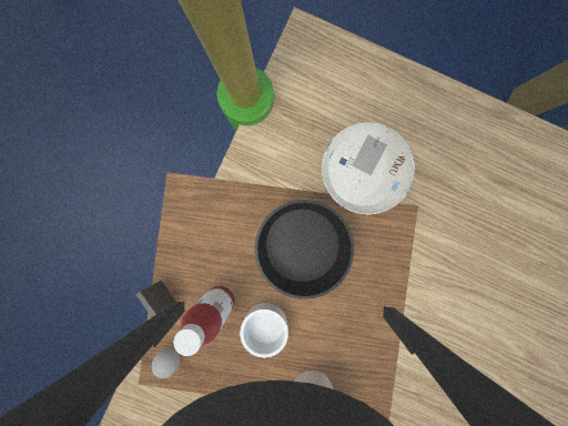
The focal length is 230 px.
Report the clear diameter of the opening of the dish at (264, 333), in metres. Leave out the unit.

0.06

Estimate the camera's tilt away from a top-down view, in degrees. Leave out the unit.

1

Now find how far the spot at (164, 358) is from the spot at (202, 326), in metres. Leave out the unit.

0.14

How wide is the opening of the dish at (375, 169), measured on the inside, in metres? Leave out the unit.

0.14

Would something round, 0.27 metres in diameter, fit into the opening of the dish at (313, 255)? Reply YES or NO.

NO

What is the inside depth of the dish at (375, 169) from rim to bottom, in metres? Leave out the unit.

0.02

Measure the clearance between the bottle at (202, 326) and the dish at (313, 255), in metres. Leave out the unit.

0.07

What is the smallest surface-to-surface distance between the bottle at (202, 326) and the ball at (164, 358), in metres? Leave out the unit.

0.08

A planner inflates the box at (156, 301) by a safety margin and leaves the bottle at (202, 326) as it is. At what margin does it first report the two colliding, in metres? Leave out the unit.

0.05

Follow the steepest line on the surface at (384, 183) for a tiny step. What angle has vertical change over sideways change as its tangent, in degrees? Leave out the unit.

0

